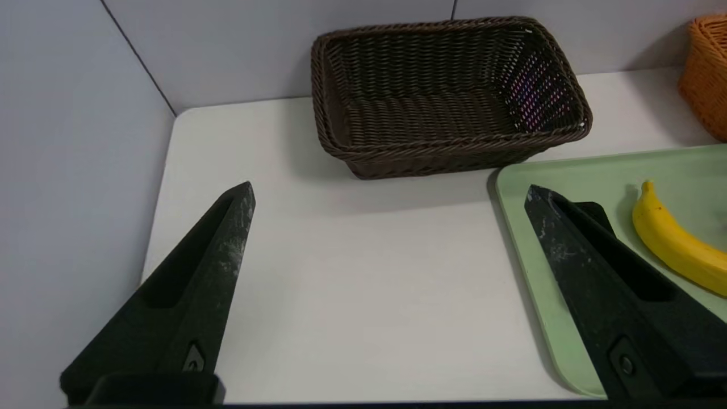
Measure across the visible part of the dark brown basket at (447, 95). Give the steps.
Actual size ≈ 30.1 cm
Edge pixels: (314, 106), (579, 88)
Apparent size = √((579 - 314)² + (106 - 88)²) = 266 px
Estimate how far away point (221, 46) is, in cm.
46.8
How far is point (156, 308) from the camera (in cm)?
7.3
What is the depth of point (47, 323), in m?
0.294
